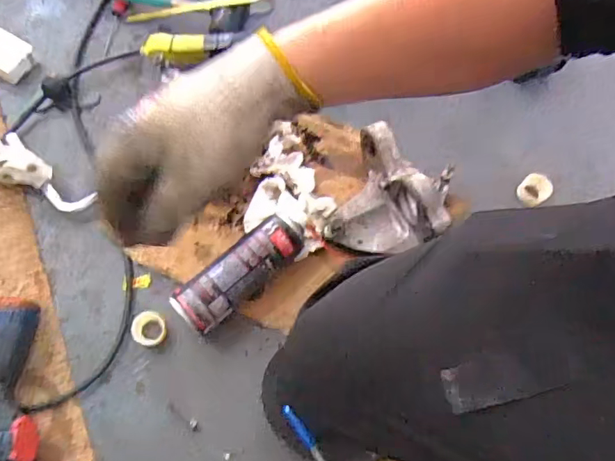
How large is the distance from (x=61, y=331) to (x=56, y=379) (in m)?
0.060

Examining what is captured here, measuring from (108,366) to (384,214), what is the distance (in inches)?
16.32

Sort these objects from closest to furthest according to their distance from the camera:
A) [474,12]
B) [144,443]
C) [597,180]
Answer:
[474,12] < [144,443] < [597,180]

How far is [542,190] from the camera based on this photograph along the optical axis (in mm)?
759

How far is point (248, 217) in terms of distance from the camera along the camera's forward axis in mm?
714

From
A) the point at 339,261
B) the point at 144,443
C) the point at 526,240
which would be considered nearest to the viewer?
the point at 526,240

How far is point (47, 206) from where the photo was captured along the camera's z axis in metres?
0.696

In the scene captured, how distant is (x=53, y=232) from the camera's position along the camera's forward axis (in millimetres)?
689

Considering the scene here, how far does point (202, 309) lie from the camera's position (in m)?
0.610

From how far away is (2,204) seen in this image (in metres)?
0.693

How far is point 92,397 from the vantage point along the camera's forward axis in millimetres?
616

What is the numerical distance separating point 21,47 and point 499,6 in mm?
740

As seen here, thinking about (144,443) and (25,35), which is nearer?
(144,443)

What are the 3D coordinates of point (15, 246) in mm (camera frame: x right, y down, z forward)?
(-400, 22, 678)

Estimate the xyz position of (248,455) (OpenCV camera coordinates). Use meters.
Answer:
(-0.071, 0.273, 0.605)

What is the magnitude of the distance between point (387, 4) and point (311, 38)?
0.052m

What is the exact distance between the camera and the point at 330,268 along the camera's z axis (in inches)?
27.26

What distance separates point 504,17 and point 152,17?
66.6cm

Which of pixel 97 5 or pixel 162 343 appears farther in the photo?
pixel 97 5

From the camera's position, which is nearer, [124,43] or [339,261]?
[339,261]

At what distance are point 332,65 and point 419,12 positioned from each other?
6.2cm

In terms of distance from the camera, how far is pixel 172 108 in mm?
322

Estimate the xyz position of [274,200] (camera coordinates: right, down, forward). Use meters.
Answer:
(-0.048, -0.043, 0.724)
